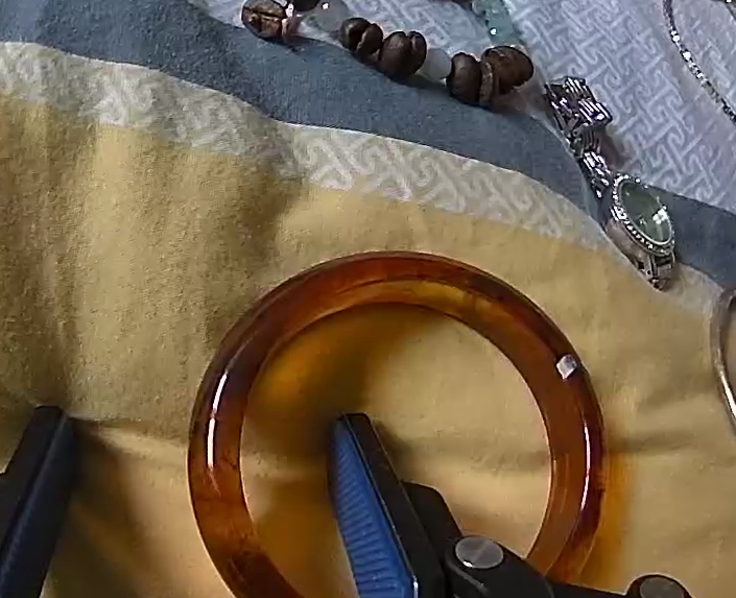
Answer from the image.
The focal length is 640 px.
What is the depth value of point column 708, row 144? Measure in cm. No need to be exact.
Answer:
18 centimeters
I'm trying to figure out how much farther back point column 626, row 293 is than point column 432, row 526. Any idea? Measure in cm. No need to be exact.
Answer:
5 centimeters
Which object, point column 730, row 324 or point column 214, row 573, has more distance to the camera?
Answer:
point column 730, row 324
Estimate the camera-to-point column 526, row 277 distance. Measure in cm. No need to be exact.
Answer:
13 centimeters
